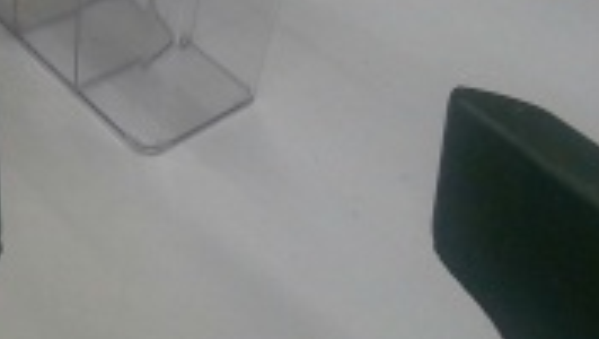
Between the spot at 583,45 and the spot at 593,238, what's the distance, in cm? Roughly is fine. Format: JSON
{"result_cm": 32}
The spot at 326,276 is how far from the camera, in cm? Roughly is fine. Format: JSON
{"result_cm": 24}
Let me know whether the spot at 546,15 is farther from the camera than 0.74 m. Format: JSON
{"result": false}
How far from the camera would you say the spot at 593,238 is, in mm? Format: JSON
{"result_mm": 78}
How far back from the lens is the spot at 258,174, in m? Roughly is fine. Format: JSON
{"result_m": 0.26}
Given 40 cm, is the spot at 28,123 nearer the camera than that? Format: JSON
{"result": true}
